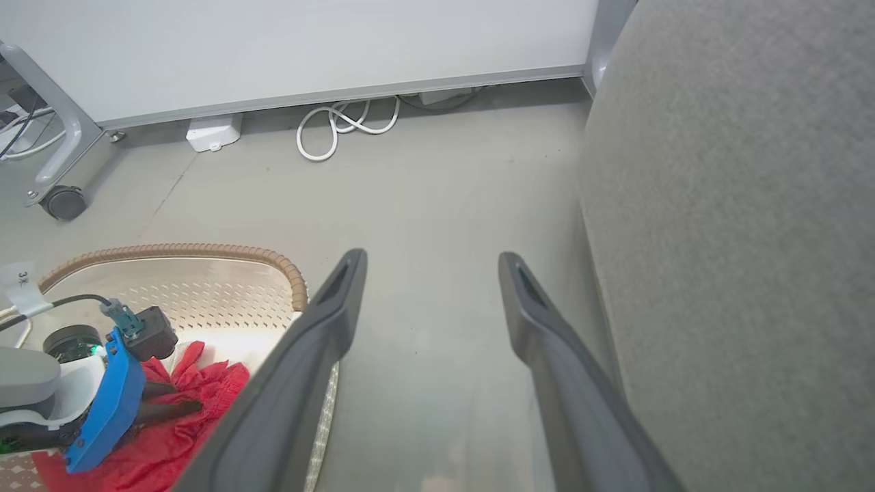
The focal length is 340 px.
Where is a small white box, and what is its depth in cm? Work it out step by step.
Position in the image: (213, 132)
Opposite edges: (186, 136), (240, 131)
Span in the image = √((240 - 186)² + (136 - 131)²) = 54 px
Physical span ≈ 10.3 cm
Depth = focal length × physical span / span in the image = 340 × 10.3 / 54 = 64.9 cm
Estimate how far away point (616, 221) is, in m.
0.23
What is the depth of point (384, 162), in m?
0.57
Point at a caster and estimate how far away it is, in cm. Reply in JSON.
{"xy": [63, 202], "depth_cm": 57.1}
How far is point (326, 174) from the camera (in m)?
0.57
